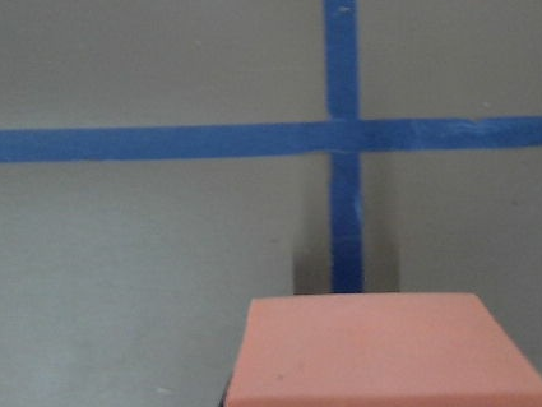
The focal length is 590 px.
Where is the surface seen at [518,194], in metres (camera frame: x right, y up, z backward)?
(0.077, 0.003, -0.178)

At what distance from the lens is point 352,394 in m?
0.11

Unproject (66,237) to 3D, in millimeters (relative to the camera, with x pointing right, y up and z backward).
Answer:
(-63, -11, -192)

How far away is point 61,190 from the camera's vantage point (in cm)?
19.0

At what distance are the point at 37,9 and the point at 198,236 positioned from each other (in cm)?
8.3

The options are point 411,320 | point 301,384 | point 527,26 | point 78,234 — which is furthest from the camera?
point 78,234

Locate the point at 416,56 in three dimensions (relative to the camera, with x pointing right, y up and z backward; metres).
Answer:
(0.044, 0.044, -0.175)

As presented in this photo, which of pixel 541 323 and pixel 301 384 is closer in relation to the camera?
pixel 301 384

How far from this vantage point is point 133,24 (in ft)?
0.59

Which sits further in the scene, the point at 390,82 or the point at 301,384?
the point at 390,82

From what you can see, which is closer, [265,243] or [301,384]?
[301,384]

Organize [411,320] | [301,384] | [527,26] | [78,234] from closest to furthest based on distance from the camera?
[301,384] < [411,320] < [527,26] < [78,234]

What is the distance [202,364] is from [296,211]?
0.06 m

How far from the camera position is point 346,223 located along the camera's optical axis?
0.604 feet

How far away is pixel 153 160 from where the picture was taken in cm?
18.6

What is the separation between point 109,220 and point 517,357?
0.12m

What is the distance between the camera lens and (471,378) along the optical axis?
0.12 meters

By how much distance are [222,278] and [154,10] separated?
0.08 metres

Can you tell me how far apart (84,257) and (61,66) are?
2.32 inches

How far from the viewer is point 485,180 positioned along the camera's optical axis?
0.586ft

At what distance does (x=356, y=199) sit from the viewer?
18.3 cm

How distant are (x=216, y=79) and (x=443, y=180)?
0.250 feet

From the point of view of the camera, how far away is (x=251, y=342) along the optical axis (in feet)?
0.45
